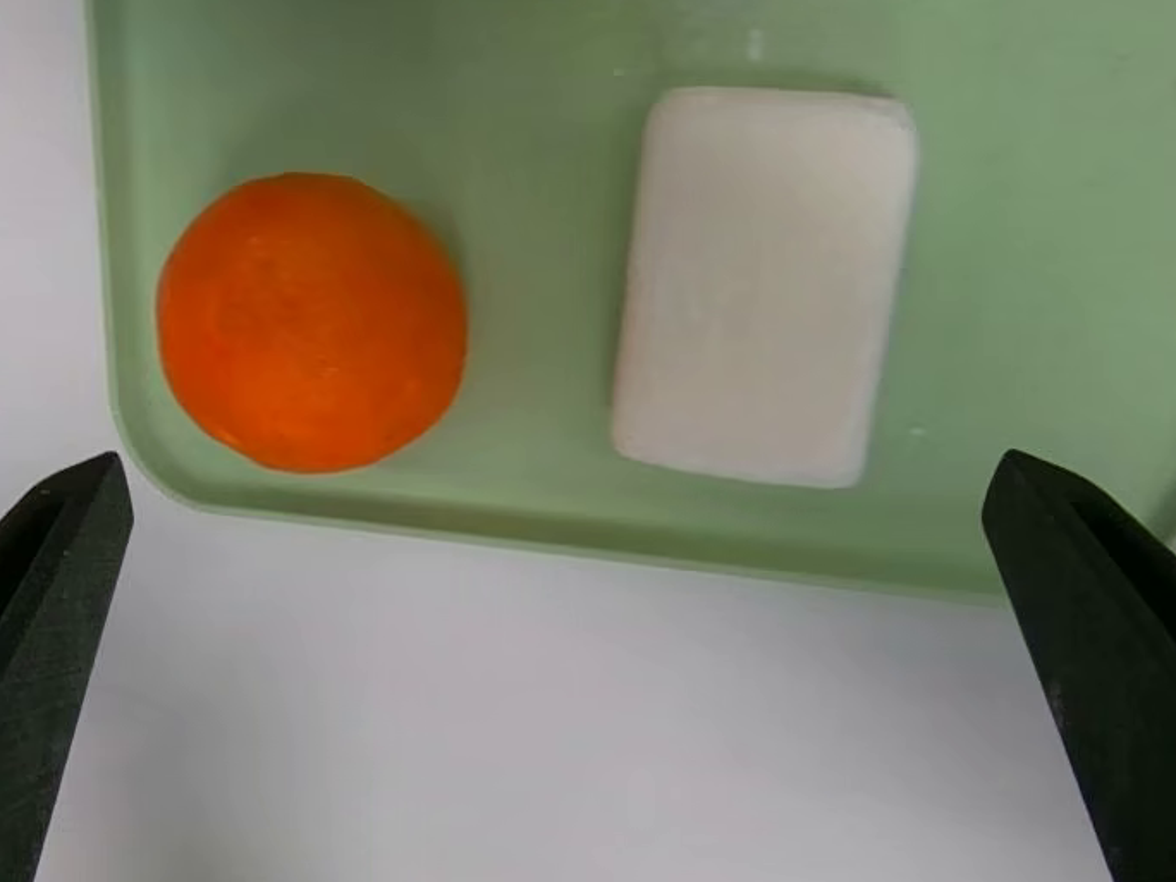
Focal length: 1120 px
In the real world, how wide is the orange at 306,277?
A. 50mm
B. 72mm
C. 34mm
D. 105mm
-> B
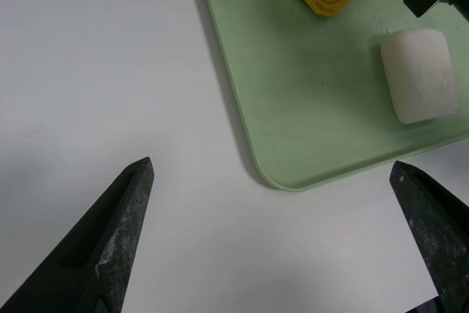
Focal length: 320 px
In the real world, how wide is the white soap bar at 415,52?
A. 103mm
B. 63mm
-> B
